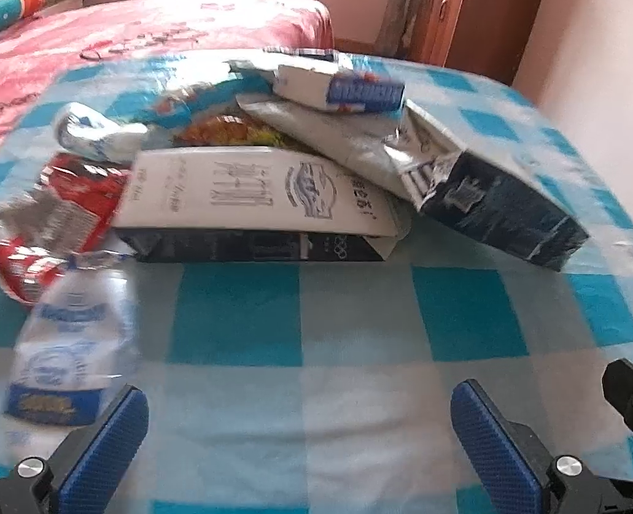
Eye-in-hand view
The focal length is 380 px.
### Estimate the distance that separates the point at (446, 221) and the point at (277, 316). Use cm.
~8.4 cm

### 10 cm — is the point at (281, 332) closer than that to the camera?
nope

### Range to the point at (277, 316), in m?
Somewhere near 0.163 m.

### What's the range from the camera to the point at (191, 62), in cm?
37.4 cm or so.

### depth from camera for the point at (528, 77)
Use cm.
It's roughly 115.8 cm from the lens.

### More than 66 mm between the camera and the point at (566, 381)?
yep

